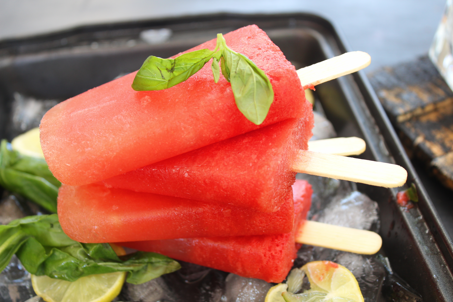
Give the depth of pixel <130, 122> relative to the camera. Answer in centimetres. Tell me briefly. It's 15.1 cm away.
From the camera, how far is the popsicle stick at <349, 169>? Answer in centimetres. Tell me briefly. Depth: 15.5 cm.
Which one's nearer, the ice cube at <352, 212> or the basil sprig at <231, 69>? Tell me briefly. The basil sprig is in front.
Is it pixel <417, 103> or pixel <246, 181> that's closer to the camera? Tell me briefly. It looks like pixel <246, 181> is nearer.
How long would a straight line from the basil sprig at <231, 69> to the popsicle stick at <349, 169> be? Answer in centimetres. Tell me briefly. Roughly 5.7 cm.
